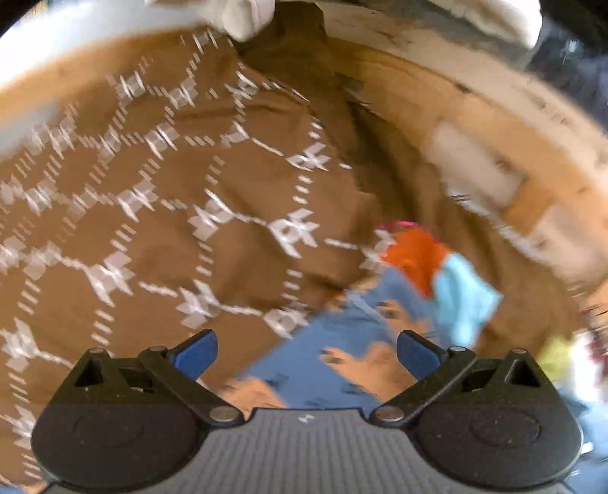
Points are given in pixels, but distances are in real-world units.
distance point (510, 313) to point (133, 310) - 29.9 cm
farther-by point (432, 141) vs point (343, 227) - 14.6 cm
lens-to-point (357, 145) distance - 29.0 cm
point (263, 396) depth - 18.1 cm
point (133, 310) camera range - 18.3 cm
